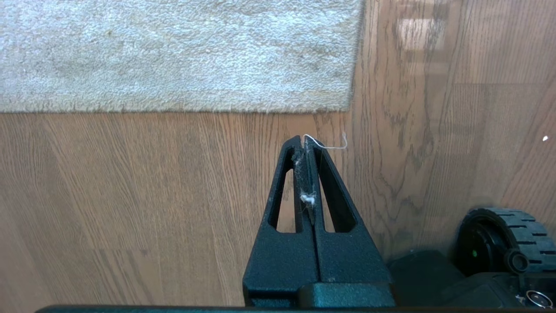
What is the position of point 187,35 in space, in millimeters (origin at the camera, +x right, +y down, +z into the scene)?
(-125, -169, 386)

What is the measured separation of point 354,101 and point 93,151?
1.443ft

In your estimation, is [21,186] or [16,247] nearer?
[21,186]

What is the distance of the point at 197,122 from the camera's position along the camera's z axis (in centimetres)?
44.6

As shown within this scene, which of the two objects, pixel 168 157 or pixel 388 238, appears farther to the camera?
pixel 388 238

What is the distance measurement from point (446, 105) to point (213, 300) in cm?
58.2

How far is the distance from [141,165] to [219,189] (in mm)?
139

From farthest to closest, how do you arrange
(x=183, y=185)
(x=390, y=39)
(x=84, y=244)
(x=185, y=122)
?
(x=84, y=244) → (x=183, y=185) → (x=185, y=122) → (x=390, y=39)

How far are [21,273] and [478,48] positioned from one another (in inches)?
37.40

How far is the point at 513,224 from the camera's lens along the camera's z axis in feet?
1.312

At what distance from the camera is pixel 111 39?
0.393 m

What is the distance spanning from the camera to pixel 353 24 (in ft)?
1.217

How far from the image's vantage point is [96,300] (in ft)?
2.040

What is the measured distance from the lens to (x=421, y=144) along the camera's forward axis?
1.473 ft

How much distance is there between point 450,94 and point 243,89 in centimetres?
30.4

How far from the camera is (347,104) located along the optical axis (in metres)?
0.417

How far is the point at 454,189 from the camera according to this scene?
47.9 centimetres

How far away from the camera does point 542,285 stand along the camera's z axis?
1.053 feet

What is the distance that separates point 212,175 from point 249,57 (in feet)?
0.679

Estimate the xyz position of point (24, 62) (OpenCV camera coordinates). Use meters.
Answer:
(-0.377, -0.142, 0.414)

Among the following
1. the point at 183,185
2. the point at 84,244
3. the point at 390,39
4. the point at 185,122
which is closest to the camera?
the point at 390,39

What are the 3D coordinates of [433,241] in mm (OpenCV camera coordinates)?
(291, 156, 526)
